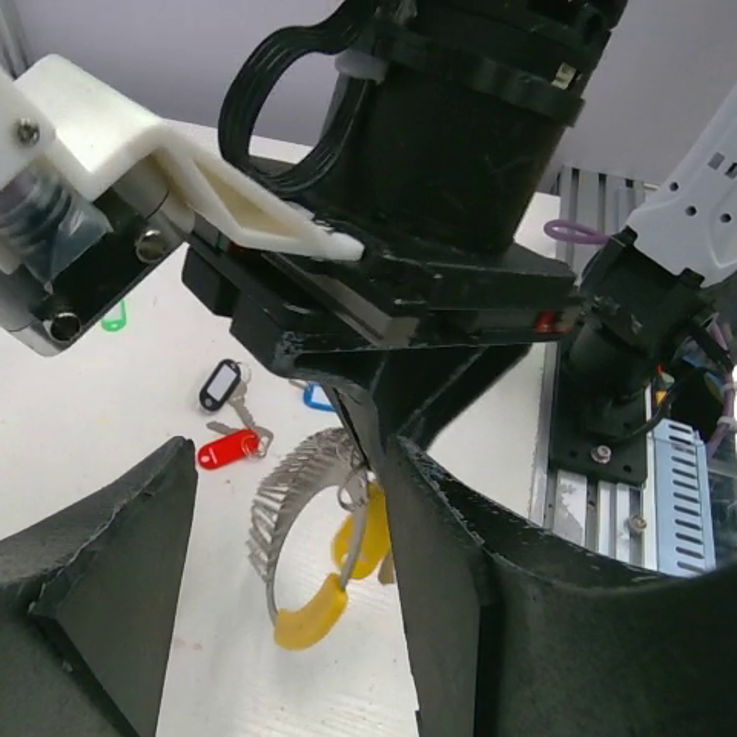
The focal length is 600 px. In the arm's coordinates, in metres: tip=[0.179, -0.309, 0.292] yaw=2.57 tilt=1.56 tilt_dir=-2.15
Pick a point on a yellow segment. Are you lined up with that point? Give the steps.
Yellow segment: pixel (330, 602)
Where the gripper would land, going straight down: (291, 689)
Offset right in the image: about 0.016 m
Offset up in the image: about 0.002 m
Image right, in the arm's axes = (cos(yaw), sin(yaw)) = (cos(2.57), sin(2.57)) = (-0.841, 0.541)
Image up, in the arm's axes = (-sin(yaw), cos(yaw)) = (-0.541, -0.841)
Move = offset right * image right + offset up * image up = 0.016 * (-0.841, 0.541) + 0.002 * (-0.541, -0.841) = (-0.015, 0.007) m
Target = tip + move = (0.179, -0.309) + (-0.015, 0.007) = (0.164, -0.302) m
Distance to move = sqrt((-0.015)^2 + 0.007^2) = 0.017 m
Lined up (within 0.02 m)? 0.017 < 0.02, so yes
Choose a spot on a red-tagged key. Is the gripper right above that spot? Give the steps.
Red-tagged key: pixel (218, 453)
Where the gripper would land, going straight down: (291, 689)
Offset right in the image: about -0.056 m
Offset up in the image: about 0.160 m
Image right, in the arm's axes = (cos(yaw), sin(yaw)) = (cos(2.57), sin(2.57)) = (-0.841, 0.541)
Image up, in the arm's axes = (-sin(yaw), cos(yaw)) = (-0.541, -0.841)
Move = offset right * image right + offset up * image up = -0.056 * (-0.841, 0.541) + 0.160 * (-0.541, -0.841) = (-0.039, -0.165) m
Target = tip + move = (0.179, -0.309) + (-0.039, -0.165) = (0.140, -0.474) m
Distance to move = sqrt((-0.039)^2 + (-0.165)^2) = 0.170 m
Lined up (within 0.02 m)? 0.170 >= 0.02, so no
